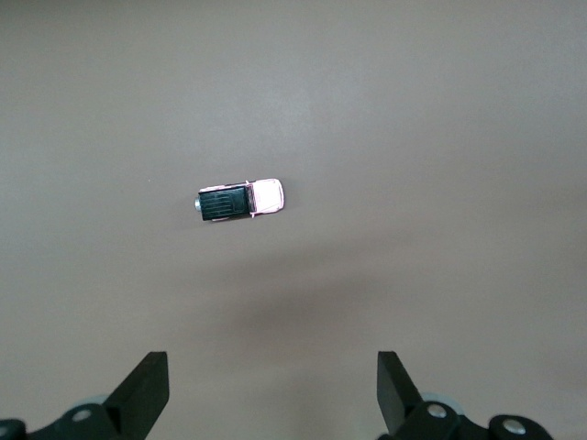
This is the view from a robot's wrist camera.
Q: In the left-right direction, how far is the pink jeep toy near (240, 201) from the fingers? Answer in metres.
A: 0.072 metres left
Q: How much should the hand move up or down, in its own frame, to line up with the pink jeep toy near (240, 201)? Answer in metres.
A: 0.064 metres up
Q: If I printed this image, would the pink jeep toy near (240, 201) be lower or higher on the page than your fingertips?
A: higher
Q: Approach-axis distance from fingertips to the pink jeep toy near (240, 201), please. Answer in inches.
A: around 14.4 inches
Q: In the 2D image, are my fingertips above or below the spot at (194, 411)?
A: above
